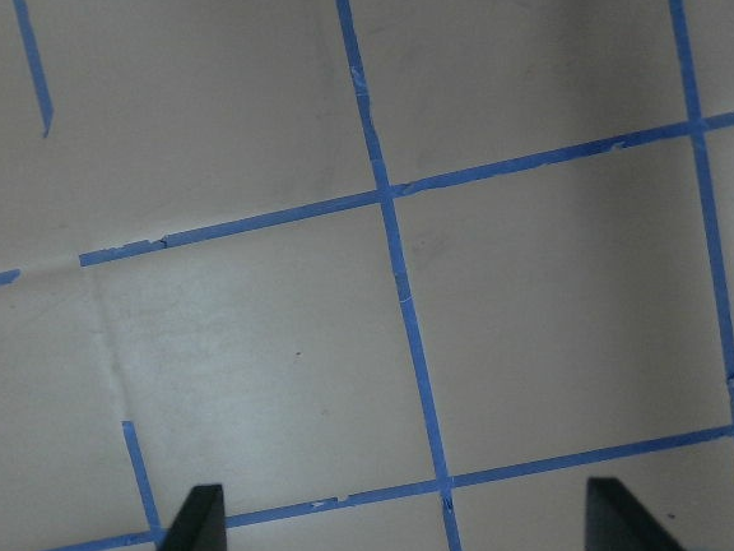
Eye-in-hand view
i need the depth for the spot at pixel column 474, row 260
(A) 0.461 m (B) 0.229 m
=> A
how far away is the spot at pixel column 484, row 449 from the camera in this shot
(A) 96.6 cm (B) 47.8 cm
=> B
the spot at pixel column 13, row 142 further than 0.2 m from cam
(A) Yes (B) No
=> A
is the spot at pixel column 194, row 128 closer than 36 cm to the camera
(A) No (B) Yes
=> A
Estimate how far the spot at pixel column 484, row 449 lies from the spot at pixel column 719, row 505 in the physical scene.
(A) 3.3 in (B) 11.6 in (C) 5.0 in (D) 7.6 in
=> D
